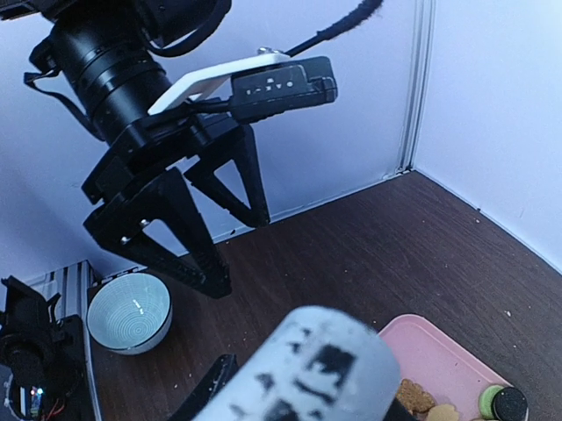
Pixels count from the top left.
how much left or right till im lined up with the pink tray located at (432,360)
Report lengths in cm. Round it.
Estimate: 17cm right.
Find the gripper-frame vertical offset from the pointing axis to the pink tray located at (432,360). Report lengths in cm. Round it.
Shift 20cm down.
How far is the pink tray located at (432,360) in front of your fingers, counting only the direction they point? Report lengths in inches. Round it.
5in.
